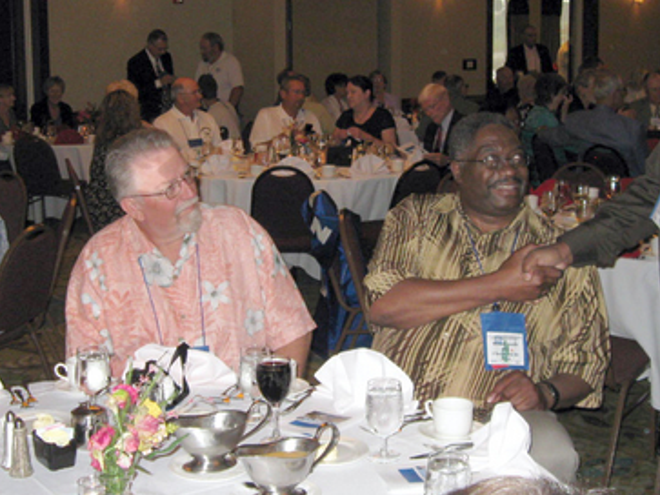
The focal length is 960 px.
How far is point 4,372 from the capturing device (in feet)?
16.6

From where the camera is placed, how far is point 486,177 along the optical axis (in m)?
2.72

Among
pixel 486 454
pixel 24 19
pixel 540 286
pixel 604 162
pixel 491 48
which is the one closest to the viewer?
pixel 486 454

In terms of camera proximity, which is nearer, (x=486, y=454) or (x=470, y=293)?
(x=486, y=454)

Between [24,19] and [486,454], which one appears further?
[24,19]

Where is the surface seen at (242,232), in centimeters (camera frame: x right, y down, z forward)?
(-26, -5, 284)

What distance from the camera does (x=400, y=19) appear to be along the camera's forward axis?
12.1 m

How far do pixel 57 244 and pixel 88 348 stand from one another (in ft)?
5.41

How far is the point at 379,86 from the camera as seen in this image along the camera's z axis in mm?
11065

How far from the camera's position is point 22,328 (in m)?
4.15

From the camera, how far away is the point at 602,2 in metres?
15.5

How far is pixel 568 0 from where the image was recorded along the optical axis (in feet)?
51.2

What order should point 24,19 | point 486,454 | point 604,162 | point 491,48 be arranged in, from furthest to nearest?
point 491,48 > point 24,19 > point 604,162 > point 486,454

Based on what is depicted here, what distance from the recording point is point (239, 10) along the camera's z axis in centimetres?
1166

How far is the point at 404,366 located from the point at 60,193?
5.72 metres

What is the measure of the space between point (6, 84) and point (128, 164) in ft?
27.3

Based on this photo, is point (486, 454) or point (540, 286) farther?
point (540, 286)

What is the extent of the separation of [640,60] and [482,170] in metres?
14.6

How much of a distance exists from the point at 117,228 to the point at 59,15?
346 inches

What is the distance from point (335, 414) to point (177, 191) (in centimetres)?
86

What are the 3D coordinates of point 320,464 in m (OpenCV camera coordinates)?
(-0.02, 0.42, 1.89)

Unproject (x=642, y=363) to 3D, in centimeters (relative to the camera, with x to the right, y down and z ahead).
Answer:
(118, 43, 361)

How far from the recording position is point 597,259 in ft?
8.73
